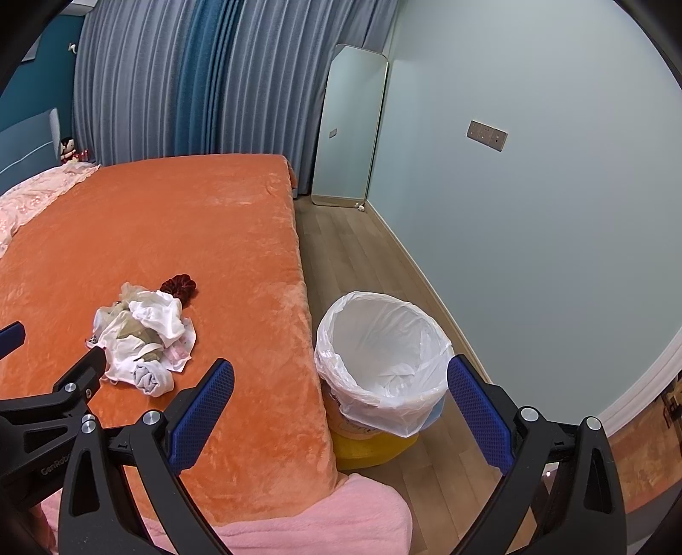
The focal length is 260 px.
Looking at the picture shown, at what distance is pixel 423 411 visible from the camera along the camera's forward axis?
368 millimetres

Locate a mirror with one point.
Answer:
[352, 132]

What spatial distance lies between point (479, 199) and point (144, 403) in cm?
130.2

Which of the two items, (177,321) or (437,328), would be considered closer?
(177,321)

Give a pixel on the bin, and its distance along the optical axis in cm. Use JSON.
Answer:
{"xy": [384, 354], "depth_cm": 61.8}

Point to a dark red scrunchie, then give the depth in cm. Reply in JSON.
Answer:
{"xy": [179, 286], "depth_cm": 46.5}

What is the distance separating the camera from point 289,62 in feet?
4.661

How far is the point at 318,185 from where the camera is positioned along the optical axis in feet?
7.011

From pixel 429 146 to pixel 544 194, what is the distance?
0.841 metres

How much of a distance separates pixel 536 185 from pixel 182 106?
7.447 feet

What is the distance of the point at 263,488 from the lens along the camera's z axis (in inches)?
9.90

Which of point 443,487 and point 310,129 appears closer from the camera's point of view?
point 443,487

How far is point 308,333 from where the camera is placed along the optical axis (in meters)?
0.492

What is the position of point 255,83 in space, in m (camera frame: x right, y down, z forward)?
(-0.661, -1.528, 1.474)

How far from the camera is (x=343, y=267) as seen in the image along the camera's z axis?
4.950ft

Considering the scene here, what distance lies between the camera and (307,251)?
1.559 metres

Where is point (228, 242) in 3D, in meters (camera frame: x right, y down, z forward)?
(-0.303, -0.118, 0.648)

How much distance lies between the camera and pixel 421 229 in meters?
1.496

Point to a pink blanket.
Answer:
(307,525)

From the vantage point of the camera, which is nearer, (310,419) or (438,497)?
(310,419)

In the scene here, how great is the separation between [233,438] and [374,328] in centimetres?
38.3
